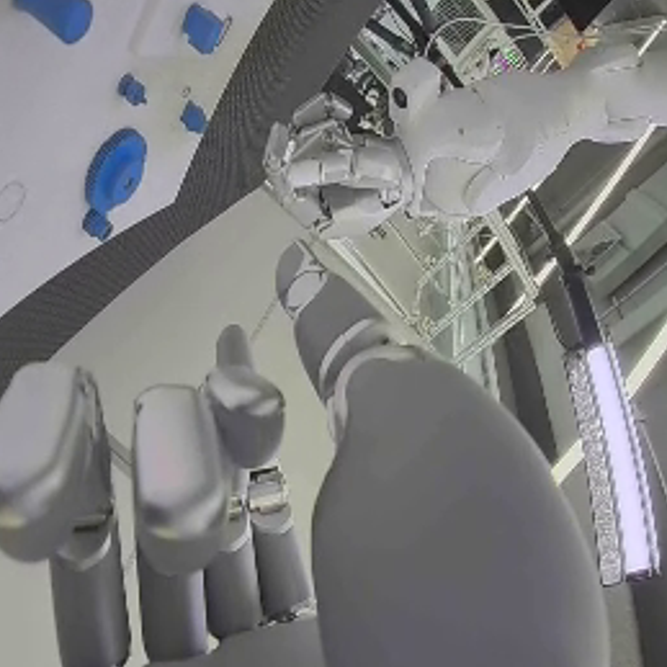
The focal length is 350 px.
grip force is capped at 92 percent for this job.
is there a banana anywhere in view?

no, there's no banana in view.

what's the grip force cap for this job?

the grip force cap is 92 percent.

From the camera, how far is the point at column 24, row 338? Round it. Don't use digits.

twenty-five centimetres

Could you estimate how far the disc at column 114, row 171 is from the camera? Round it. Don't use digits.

twenty-four centimetres

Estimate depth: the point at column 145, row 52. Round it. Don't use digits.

nineteen centimetres

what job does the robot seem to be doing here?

probably handling or sorting blue parts

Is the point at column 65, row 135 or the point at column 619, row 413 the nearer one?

the point at column 65, row 135

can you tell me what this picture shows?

a grey robot hand is in the foreground with another robot arm and hand behind it, and some blue parts including a gear sit on a pale surface at the upper left.

